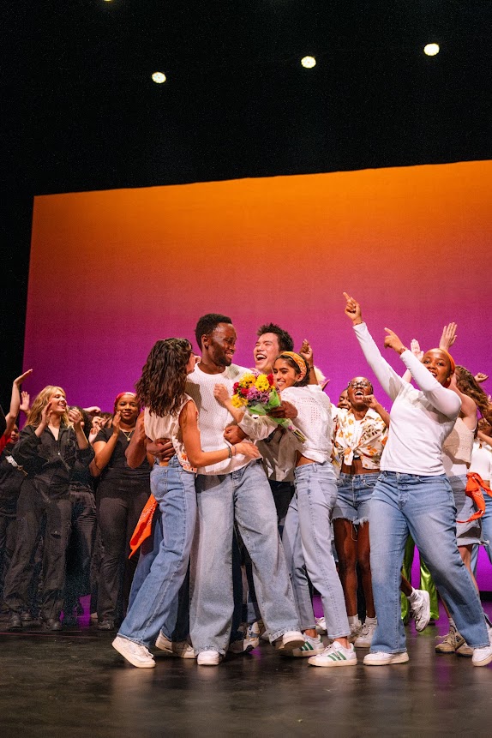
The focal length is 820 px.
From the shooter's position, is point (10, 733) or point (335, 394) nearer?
point (10, 733)

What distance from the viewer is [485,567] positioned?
762 centimetres

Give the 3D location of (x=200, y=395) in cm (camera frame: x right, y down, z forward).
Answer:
(-23, 14, 420)

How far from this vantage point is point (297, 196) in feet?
26.1

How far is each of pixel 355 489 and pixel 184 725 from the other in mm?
2379

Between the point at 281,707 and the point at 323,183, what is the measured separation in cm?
577

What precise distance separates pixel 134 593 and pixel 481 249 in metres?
4.71

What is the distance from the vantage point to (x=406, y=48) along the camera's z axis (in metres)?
6.95

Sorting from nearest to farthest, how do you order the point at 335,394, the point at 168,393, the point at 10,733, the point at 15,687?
the point at 10,733, the point at 15,687, the point at 168,393, the point at 335,394

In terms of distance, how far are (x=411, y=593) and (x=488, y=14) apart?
181 inches

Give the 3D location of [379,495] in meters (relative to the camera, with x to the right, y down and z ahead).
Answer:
(0.64, 0.61, 3.96)

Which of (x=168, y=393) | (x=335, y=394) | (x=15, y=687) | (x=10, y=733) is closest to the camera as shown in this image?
(x=10, y=733)

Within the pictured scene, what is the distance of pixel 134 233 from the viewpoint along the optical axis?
848 centimetres

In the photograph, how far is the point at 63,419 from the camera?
5.84 metres

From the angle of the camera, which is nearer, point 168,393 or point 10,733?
point 10,733

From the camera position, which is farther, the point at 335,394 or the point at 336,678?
the point at 335,394

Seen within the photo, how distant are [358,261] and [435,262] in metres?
0.72

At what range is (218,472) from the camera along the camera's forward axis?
4.07m

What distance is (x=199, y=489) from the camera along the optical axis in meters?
4.11

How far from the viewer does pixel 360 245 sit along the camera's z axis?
25.6 feet

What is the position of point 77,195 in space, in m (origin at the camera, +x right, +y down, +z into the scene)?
(-1.78, -1.84, 8.66)

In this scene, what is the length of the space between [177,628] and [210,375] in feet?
4.29

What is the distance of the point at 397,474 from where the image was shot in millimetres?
3910
